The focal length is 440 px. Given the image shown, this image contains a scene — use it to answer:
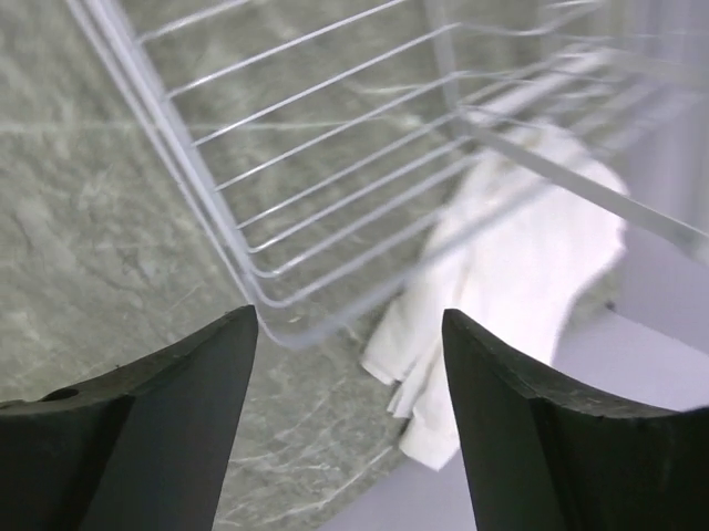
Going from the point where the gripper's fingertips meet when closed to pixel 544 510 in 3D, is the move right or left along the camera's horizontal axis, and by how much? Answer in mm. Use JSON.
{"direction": "right", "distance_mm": 34}

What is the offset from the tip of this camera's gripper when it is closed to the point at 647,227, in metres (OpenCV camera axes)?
(0.162, -0.038, 0.088)

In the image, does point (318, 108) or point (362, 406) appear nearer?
point (318, 108)

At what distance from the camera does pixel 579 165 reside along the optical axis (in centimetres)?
43.7

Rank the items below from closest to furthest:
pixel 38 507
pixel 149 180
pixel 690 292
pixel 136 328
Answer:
pixel 38 507 → pixel 149 180 → pixel 136 328 → pixel 690 292

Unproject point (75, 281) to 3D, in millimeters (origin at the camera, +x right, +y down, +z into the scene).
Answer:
(-181, 12, 273)

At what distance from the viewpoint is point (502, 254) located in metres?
0.43

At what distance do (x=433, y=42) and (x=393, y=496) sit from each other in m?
0.49

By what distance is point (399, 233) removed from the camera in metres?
0.38

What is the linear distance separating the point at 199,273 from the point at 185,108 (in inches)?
4.39

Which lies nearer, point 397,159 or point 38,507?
point 38,507

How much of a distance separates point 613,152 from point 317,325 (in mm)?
390

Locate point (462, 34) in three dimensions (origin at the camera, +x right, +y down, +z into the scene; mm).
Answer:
(79, -182, 344)

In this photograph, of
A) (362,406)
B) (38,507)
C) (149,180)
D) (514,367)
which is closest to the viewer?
(38,507)

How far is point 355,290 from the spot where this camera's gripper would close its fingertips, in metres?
0.23

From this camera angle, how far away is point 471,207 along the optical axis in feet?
1.31

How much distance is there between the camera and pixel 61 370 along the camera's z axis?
0.29m

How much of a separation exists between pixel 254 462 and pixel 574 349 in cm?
45.8

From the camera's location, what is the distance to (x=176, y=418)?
0.286 ft

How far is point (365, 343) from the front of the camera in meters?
0.41

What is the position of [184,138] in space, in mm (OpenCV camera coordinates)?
(-113, -79, 274)

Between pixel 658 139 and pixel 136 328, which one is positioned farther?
pixel 658 139

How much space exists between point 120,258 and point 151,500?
0.24 metres

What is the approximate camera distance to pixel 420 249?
402 millimetres

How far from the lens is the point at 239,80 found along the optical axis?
0.28 meters

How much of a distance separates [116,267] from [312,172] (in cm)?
14.8

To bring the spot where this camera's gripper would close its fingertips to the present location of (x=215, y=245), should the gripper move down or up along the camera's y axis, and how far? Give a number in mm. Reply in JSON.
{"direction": "up", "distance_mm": 31}
